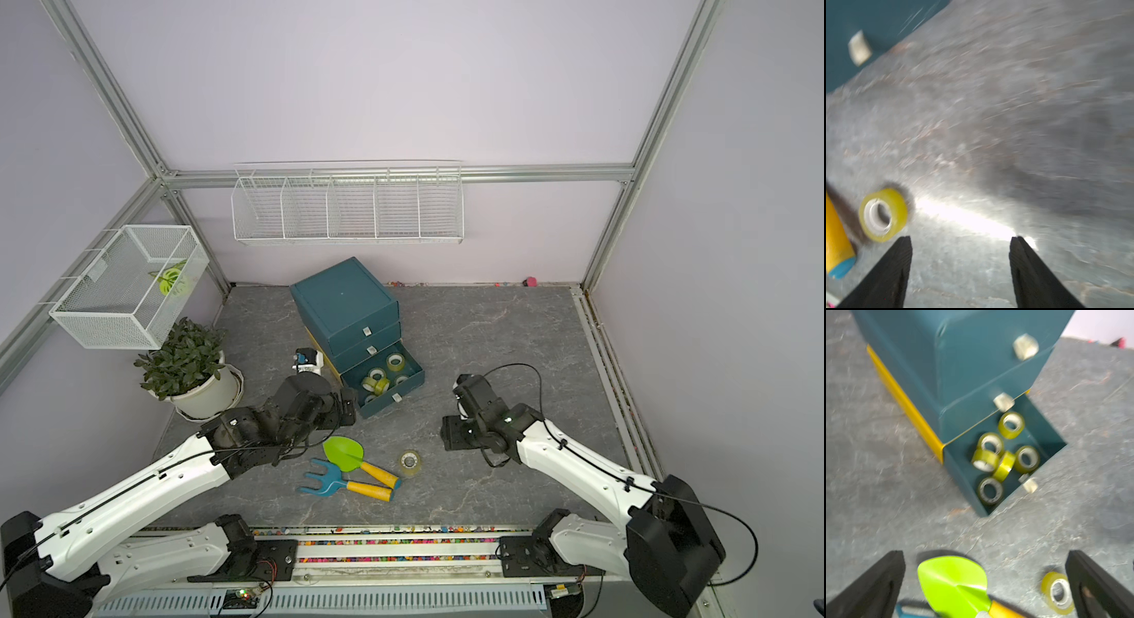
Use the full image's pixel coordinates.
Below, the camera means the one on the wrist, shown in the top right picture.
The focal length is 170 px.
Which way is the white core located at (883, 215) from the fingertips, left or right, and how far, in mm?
About 88 millimeters to the left.

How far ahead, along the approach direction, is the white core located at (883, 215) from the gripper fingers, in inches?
Roughly 3.3 inches ahead of the tips.

